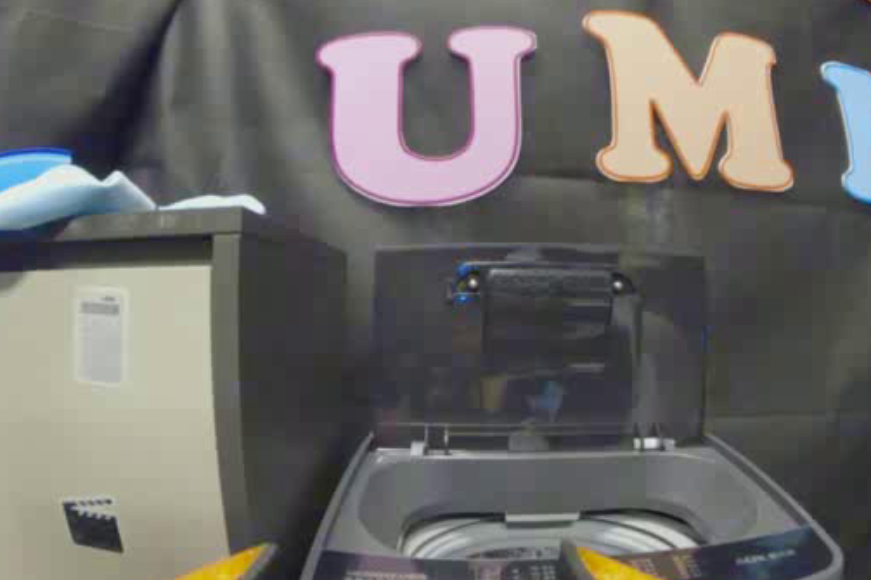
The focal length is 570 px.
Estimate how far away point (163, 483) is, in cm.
27.4
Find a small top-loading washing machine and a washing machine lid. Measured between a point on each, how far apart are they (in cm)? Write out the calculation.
Small top-loading washing machine: pixel (535, 444), depth ≈ 55.7 cm
Washing machine lid: pixel (535, 340), depth ≈ 55.4 cm
Difference in the image plane ≈ 12.0 cm
Depth difference = 55.7 - 55.4 = 0.3 cm
Total distance = sqrt(difference in the image plane^2 + depth difference^2) = sqrt(12.0^2 + 0.3^2) = 12.0 cm
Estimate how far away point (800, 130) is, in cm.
72.3
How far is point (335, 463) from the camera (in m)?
0.499
